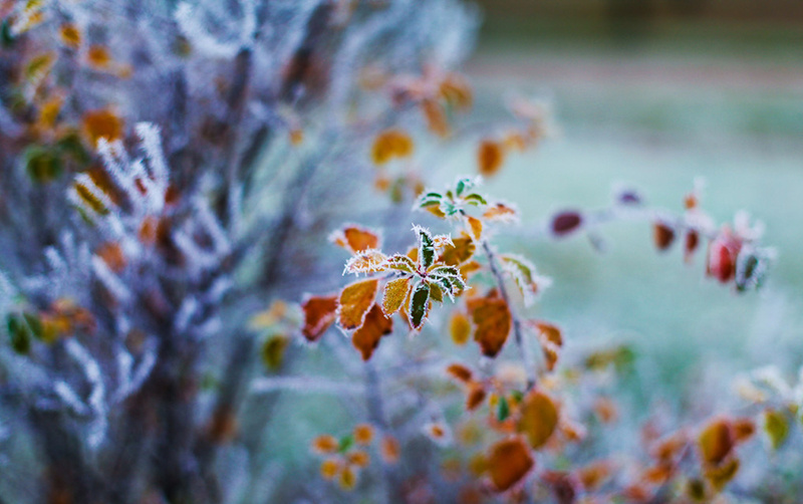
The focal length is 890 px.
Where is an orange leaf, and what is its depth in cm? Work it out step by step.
Location: (490, 323)
Endpoints: (486, 297), (495, 355)
Size in pixels = √((495 - 486)² + (355 - 297)²) = 59 px
Physical size ≈ 2.4 cm
Distance from the camera = focal length · physical size / size in pixels = 890 · 2.4 / 59 = 36.2 cm
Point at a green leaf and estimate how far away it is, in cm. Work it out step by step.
Location: (419, 304)
Endpoints: (415, 328), (423, 282)
Size in pixels = √((423 - 415)² + (328 - 282)²) = 47 px
Physical size ≈ 1.7 cm
Distance from the camera = focal length · physical size / size in pixels = 890 · 1.7 / 47 = 32.2 cm
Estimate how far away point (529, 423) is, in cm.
38.9
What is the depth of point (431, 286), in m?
0.317
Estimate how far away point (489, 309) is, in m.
0.365
